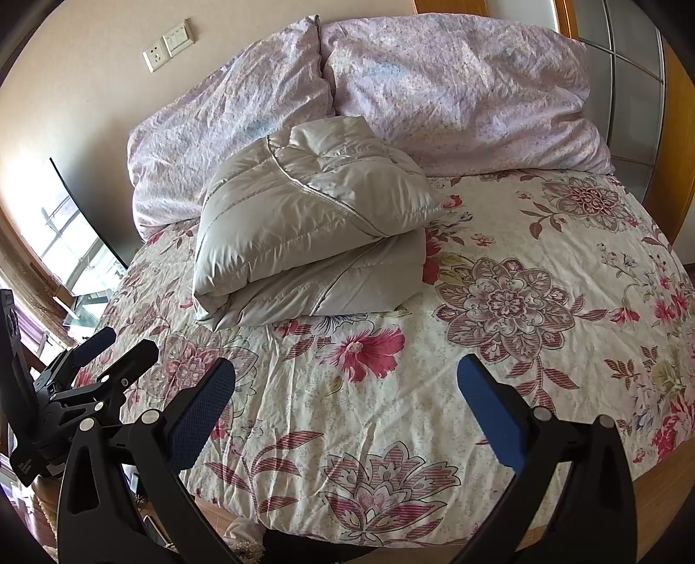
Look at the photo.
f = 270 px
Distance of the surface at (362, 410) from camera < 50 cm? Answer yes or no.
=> Yes
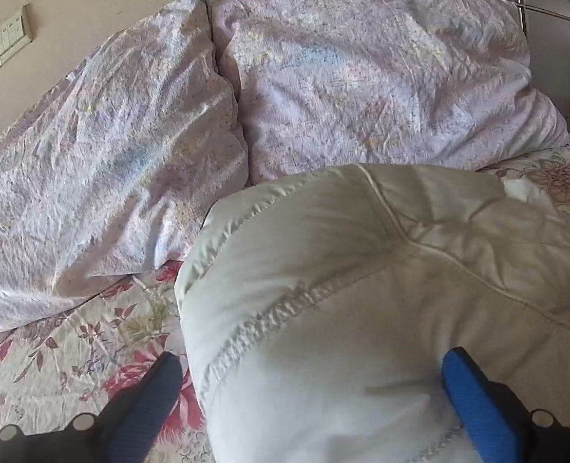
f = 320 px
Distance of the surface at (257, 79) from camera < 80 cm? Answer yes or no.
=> Yes
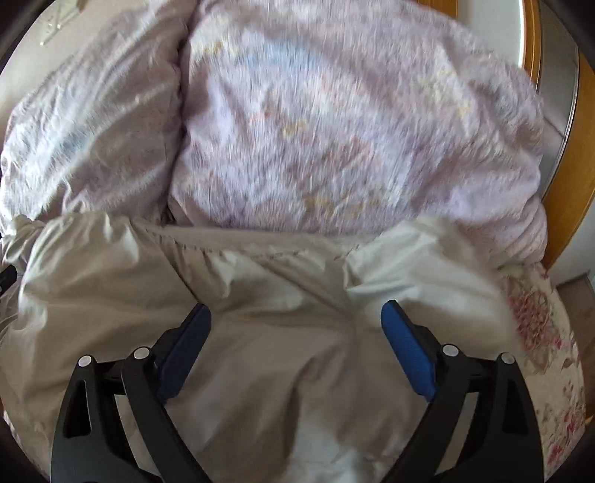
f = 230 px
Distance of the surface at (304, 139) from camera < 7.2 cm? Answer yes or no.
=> No
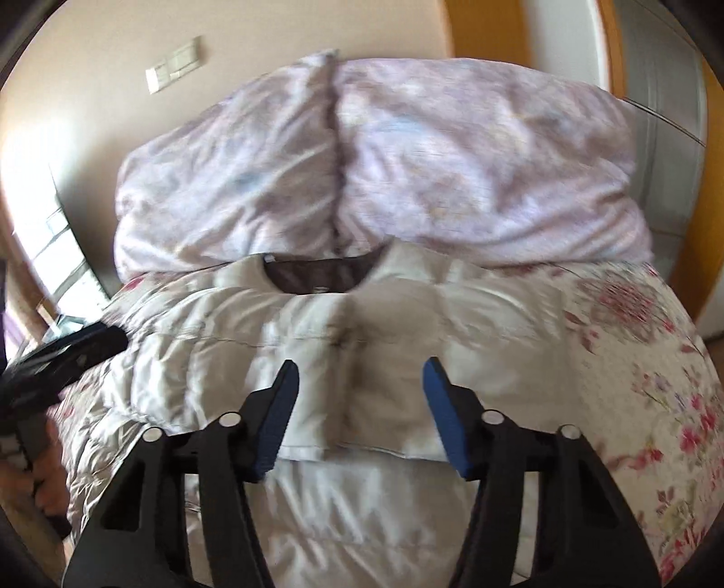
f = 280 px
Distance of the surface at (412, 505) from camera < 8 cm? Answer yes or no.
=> No
